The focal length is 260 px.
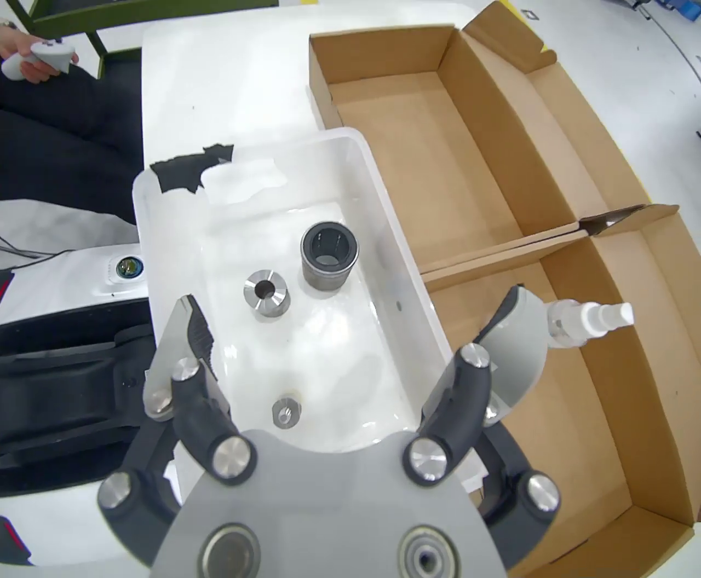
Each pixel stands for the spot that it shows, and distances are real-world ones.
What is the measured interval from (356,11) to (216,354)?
0.577 meters

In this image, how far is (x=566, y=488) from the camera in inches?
9.91

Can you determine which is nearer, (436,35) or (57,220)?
(436,35)

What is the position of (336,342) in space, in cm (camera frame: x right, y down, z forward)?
(-0.7, 6.8, 27.7)

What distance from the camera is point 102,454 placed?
477 millimetres

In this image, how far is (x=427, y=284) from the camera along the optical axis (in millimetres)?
240

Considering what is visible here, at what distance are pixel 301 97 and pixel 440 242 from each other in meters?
0.281

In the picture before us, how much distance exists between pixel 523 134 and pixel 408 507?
38.2 centimetres

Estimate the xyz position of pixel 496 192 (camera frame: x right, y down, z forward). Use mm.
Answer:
(206, -115, 341)

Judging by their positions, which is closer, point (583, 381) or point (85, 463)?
point (583, 381)

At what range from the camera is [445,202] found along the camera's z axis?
330 millimetres

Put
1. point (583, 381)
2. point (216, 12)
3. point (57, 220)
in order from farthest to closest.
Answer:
point (57, 220) → point (216, 12) → point (583, 381)

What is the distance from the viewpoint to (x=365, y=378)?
0.270 meters

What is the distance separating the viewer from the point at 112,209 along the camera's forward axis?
0.586 m

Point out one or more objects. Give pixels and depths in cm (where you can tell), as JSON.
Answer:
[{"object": "black cylindrical bushing", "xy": [328, 263]}, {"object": "silver chamfered sleeve", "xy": [265, 292], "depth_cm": 24.4}, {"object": "small silver nut", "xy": [287, 412], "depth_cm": 23.9}]

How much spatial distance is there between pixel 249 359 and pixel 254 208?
163mm

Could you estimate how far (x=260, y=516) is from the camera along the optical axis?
49 millimetres

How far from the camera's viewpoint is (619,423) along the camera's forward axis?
260 mm
